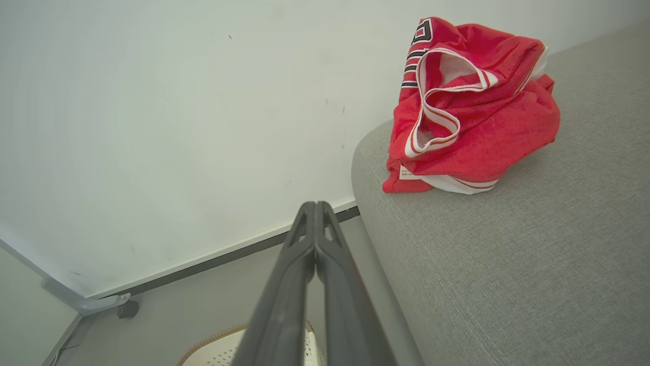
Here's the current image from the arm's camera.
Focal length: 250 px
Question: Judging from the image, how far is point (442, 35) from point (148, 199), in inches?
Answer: 31.8 inches

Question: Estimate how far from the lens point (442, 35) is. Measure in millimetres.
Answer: 279 millimetres

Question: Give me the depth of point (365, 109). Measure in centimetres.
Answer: 63.6 centimetres

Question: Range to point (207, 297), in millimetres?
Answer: 792 millimetres

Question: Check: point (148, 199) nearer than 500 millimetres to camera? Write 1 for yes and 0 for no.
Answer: 0

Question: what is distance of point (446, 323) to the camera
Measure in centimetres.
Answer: 23.2 centimetres

